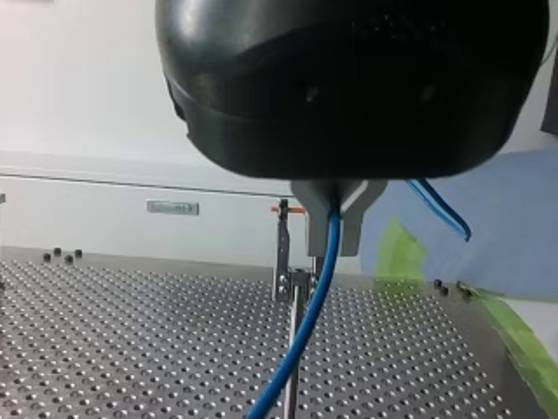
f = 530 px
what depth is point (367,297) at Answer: 648mm
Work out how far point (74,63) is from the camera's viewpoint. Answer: 1403mm
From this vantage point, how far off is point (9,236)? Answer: 1237mm
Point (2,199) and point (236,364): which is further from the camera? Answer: point (2,199)
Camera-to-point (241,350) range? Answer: 486mm
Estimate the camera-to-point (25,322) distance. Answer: 516mm
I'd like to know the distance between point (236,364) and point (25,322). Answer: 217mm
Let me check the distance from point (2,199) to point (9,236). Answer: 748mm
